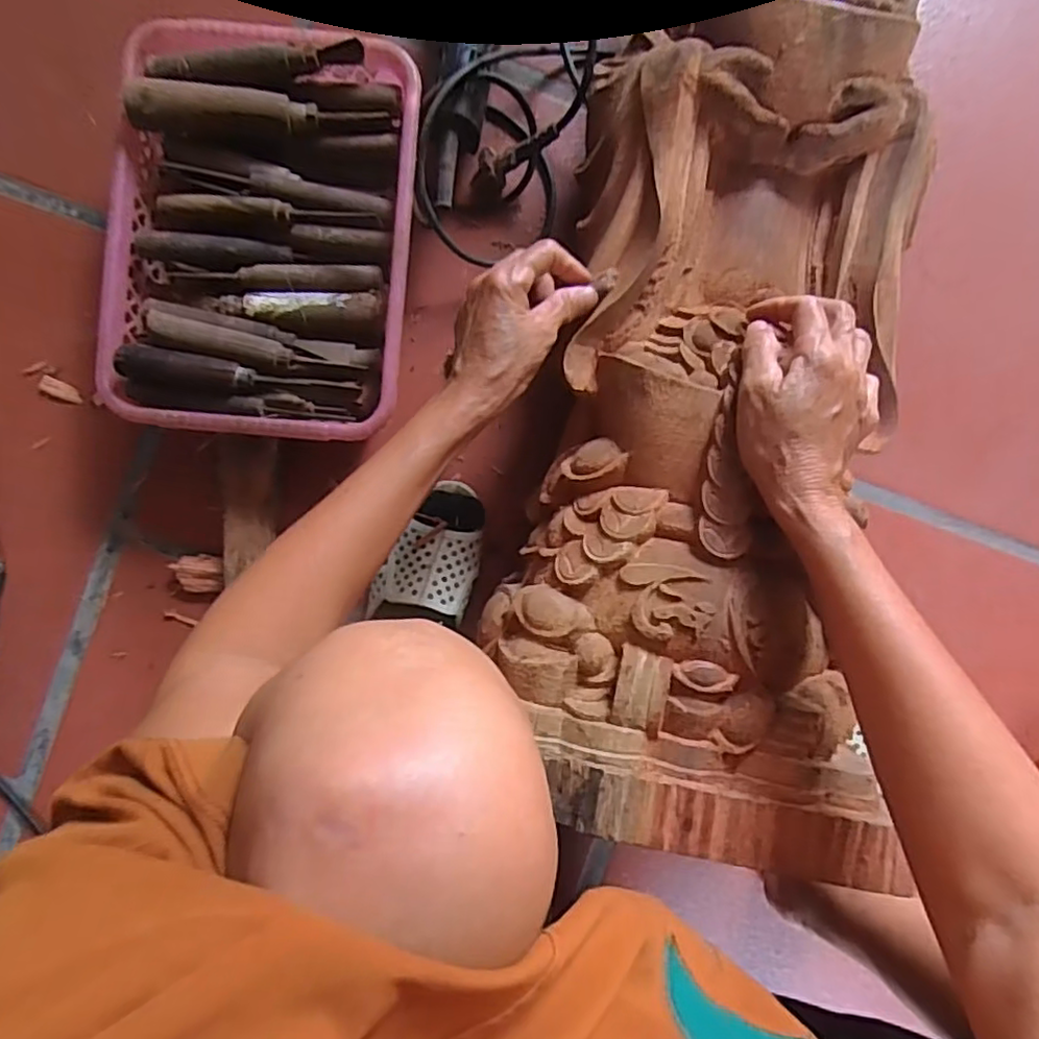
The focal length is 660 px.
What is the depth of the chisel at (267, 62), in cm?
51.5
